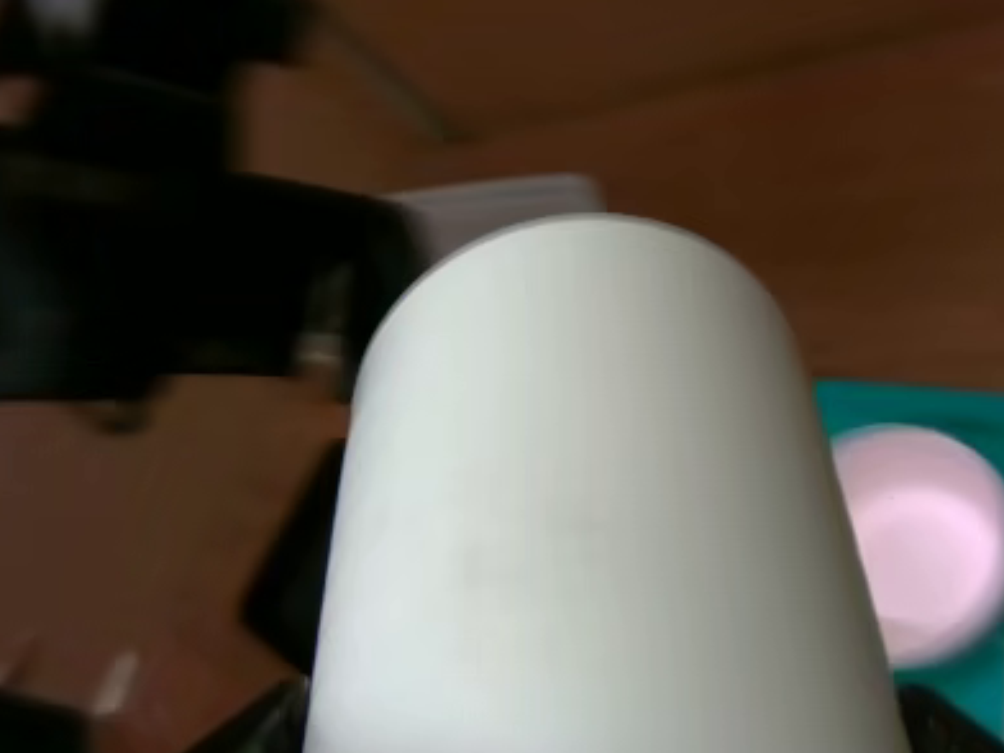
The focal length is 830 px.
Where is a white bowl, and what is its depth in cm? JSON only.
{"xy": [928, 495], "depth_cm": 42.9}
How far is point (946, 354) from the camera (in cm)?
50.7
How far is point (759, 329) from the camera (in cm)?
10.5
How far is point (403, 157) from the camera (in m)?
1.085
